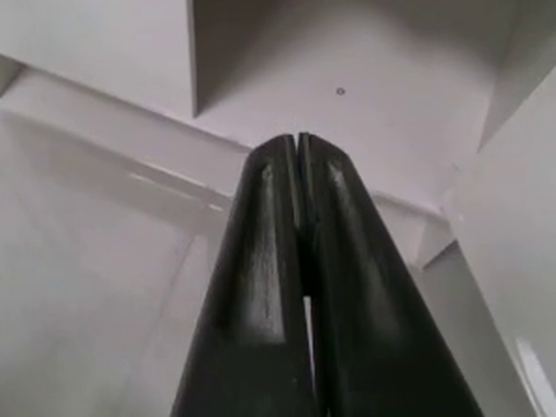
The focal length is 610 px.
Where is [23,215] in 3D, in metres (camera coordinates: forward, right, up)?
(0.724, -0.306, -0.009)

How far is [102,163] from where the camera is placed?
74.7cm

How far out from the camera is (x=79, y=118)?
0.762 m

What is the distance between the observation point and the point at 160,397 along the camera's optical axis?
25.80 inches

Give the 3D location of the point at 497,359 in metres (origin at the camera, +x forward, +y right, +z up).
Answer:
(0.673, 0.234, -0.163)

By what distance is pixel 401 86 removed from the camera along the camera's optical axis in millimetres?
653

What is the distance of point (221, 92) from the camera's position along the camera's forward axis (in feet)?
2.095

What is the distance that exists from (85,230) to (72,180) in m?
0.064

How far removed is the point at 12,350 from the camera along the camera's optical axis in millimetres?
670

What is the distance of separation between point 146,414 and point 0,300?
21.3 cm

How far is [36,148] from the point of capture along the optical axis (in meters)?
0.752

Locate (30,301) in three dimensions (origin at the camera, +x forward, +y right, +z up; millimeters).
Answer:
(687, -281, -106)

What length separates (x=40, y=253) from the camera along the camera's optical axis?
70.7cm

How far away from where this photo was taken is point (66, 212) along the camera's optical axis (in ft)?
2.369

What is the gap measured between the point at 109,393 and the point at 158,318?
0.093m

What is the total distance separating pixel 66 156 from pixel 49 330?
0.706ft
